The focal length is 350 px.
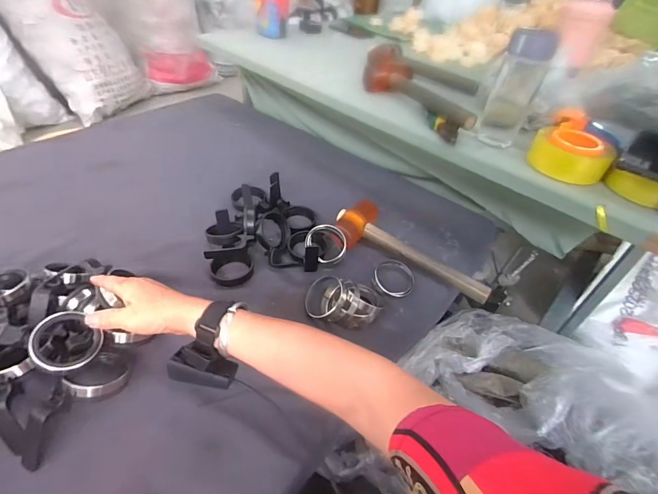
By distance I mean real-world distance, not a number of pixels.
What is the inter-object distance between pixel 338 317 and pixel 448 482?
1.033 ft

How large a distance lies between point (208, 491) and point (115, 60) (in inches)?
87.34

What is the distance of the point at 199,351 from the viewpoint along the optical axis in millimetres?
384

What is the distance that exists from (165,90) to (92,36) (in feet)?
1.438

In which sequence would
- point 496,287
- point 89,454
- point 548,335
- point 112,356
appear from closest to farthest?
point 89,454 → point 112,356 → point 548,335 → point 496,287

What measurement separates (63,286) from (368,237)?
0.482m

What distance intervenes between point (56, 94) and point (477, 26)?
2.062 m

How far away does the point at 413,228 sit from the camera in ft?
2.392

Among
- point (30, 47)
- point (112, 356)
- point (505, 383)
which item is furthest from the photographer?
point (30, 47)

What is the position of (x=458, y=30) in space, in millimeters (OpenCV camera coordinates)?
(435, -728, 1175)

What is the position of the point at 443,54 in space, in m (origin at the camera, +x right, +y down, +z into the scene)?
(0.330, -0.557, 1.009)

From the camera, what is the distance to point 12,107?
1.640 m

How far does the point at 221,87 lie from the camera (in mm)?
2337

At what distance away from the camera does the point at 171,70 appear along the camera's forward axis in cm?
208.0

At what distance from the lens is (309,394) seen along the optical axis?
35.5cm

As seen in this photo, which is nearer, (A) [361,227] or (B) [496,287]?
(A) [361,227]

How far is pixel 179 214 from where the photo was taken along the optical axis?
27.85 inches

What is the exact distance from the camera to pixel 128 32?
1.889 m

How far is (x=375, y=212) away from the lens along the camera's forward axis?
0.712 m

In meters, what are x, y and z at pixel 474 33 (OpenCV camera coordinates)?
(0.479, -0.703, 1.151)

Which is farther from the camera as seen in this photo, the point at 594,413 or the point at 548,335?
the point at 548,335

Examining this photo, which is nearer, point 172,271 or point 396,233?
point 172,271

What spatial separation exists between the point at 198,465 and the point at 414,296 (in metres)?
0.391
